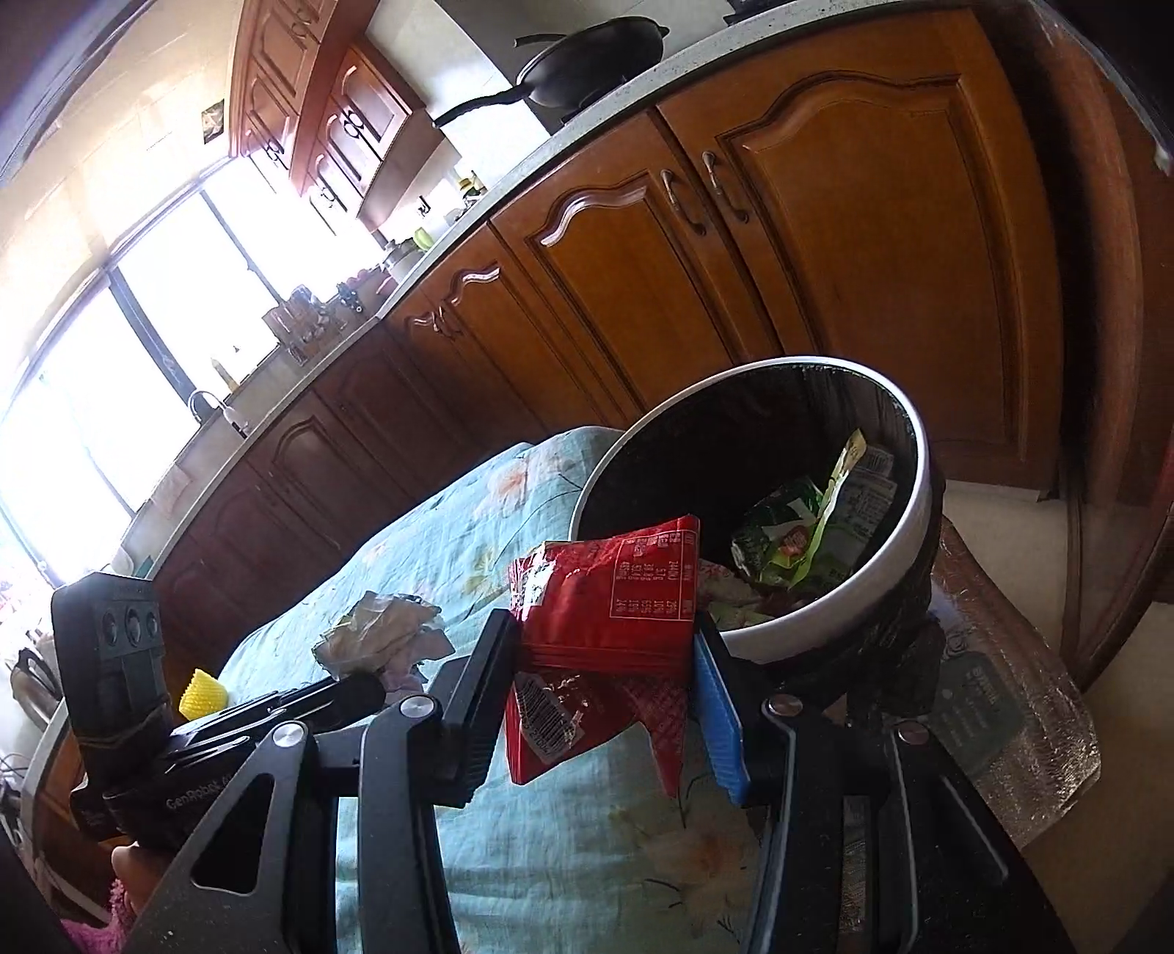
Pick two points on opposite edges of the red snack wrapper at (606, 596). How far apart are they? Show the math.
Actual size ≈ 4.9 cm
Edge pixels: (511, 592), (695, 600)
Size in pixels = sqrt((695 - 511)^2 + (600 - 592)^2) = 184 px
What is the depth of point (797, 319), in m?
0.582
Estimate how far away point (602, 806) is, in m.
0.154
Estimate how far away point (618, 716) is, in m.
0.108
